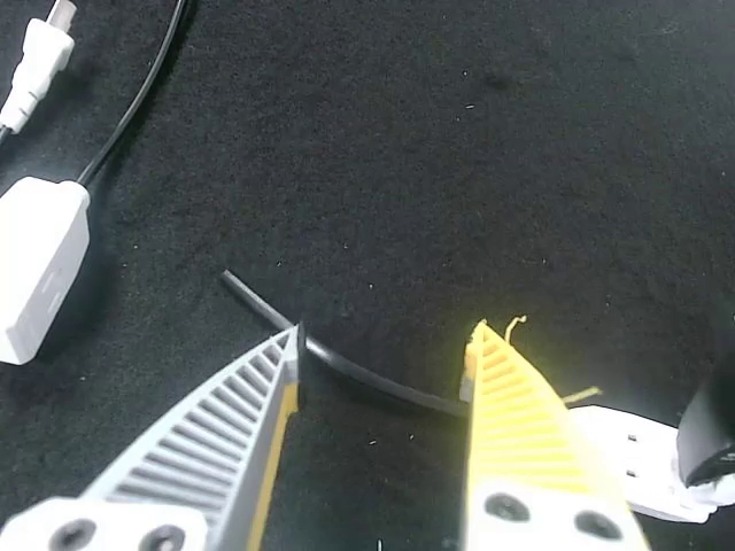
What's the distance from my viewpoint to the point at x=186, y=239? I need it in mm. 189 millimeters
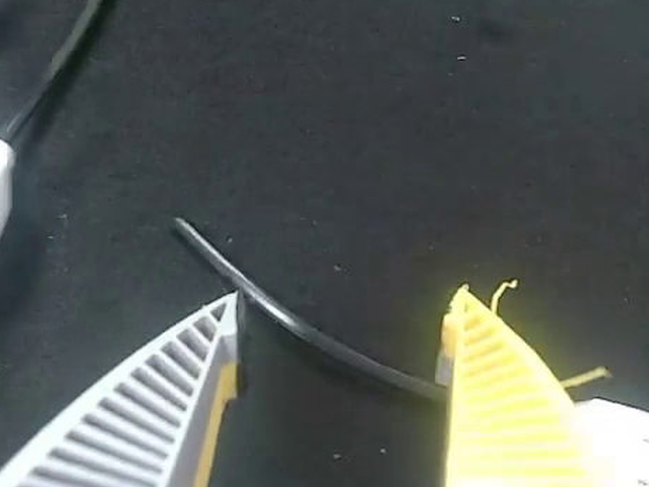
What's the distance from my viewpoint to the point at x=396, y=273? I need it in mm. 211 millimeters
